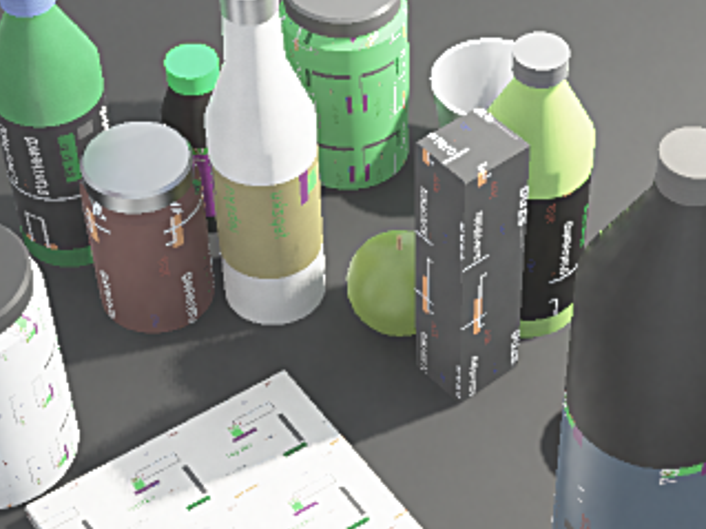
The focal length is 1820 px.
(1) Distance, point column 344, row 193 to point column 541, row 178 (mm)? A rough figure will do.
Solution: 211 mm
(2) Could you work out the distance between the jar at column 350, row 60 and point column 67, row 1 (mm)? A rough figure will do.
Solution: 300 mm
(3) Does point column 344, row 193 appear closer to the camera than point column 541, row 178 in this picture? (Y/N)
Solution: N
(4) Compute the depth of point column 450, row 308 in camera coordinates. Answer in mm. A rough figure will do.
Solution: 991 mm
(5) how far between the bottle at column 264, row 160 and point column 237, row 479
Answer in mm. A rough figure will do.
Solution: 173 mm
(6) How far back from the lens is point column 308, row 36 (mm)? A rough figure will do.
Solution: 1076 mm
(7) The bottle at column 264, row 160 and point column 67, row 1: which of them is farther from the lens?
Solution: Point column 67, row 1
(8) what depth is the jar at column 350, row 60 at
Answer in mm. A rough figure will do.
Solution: 1078 mm
